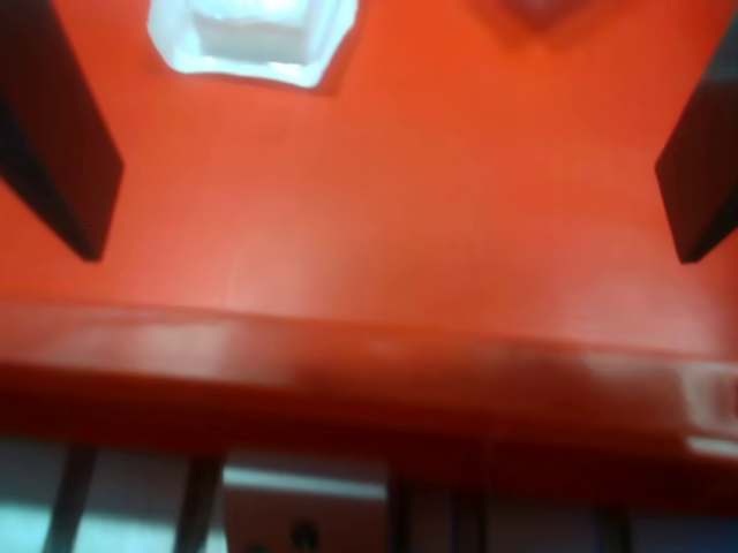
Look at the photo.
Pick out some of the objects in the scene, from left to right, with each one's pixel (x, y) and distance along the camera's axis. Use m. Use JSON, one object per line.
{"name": "white plastic package", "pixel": [291, 42], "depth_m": 0.268}
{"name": "red object", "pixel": [454, 259], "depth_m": 0.235}

